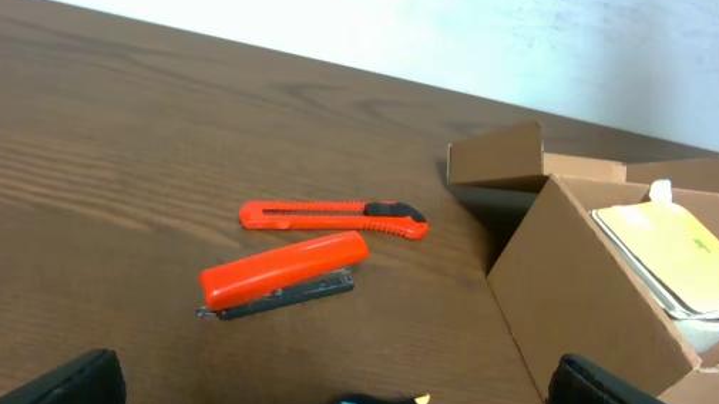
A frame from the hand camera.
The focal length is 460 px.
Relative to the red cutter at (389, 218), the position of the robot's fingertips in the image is lower.
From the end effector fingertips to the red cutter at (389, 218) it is 10.7 inches.
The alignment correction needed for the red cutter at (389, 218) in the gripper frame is 1.7 inches to the right and 3.6 inches down.
